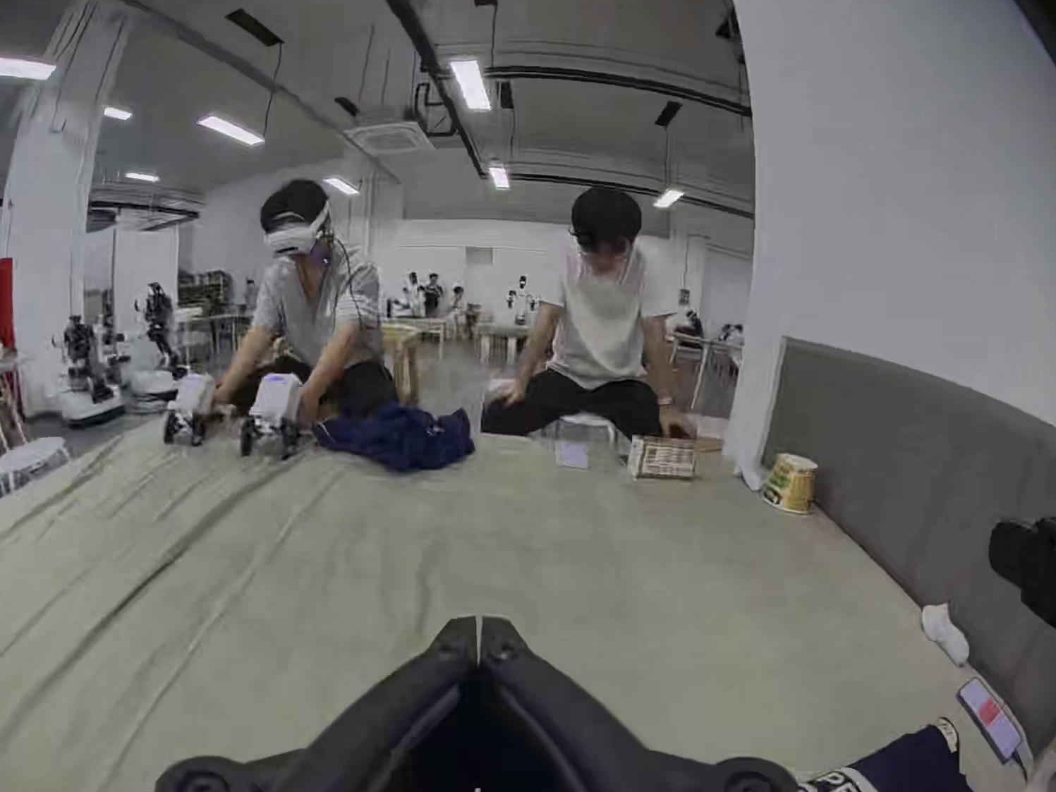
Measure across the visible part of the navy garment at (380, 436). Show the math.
Physical span ≈ 37.1 cm
Endpoints: (315, 436), (470, 436)
Span in pixels = 470 - 315 = 155 px
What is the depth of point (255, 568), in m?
0.478
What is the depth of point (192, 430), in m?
0.885
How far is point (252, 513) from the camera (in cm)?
60.6
